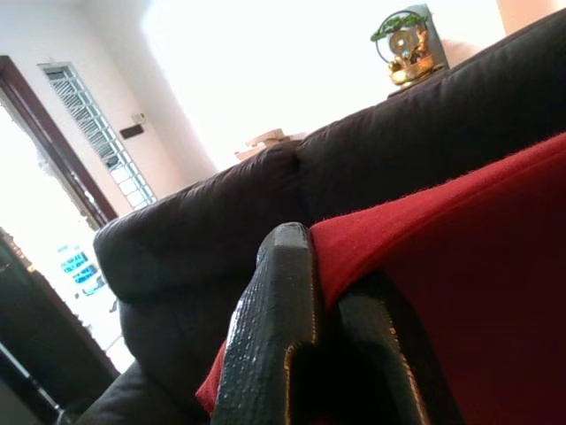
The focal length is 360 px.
The difference in camera distance, the surface at (293, 166) minus the surface at (476, 186), is 22.0 inches.
The difference in camera distance, the surface at (259, 158) minus the surface at (382, 144), is 5.3 inches.
The difference in camera distance, the surface at (141, 409) minus the surface at (368, 119), is 9.3 inches.
The depth of the surface at (508, 192) is 2.5 inches.
The surface at (508, 192) and the surface at (293, 166) sit about 22.2 inches from each other.
